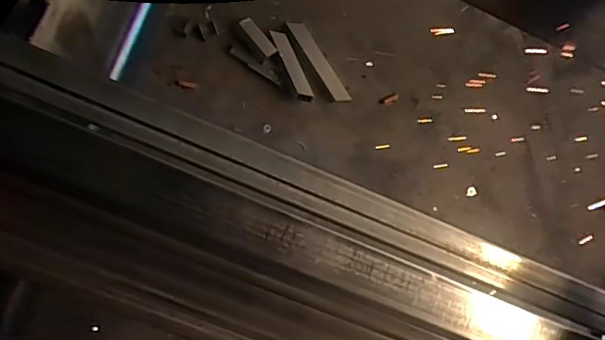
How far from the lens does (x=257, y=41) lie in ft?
3.211

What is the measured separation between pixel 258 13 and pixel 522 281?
0.859 m

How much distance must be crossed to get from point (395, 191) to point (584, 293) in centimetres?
80.5

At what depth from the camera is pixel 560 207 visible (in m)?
1.083

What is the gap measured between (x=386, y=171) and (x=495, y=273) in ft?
2.672

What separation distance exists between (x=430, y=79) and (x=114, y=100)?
0.919 metres

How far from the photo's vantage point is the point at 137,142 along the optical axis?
223mm

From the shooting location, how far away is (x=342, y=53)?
102.6 centimetres

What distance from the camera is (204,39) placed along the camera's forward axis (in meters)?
0.986

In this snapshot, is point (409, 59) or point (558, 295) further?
point (409, 59)

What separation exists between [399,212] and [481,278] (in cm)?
4.7

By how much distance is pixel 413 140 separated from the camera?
1.044 metres

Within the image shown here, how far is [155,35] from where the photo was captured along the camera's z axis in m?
0.965

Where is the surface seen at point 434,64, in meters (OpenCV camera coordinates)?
(0.255, -0.205, 1.071)

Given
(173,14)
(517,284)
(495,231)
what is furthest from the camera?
(495,231)

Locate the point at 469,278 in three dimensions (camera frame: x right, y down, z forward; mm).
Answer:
(73, 48, 243)

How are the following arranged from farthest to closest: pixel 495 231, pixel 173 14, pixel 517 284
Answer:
pixel 495 231 → pixel 173 14 → pixel 517 284

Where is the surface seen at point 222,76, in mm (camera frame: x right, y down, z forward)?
(-143, -167, 992)

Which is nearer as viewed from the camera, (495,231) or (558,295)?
(558,295)

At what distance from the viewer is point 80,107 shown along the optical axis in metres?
0.218

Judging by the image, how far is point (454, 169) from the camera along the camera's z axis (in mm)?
1062

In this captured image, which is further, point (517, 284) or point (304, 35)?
point (304, 35)

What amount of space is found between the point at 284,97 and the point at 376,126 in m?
0.179
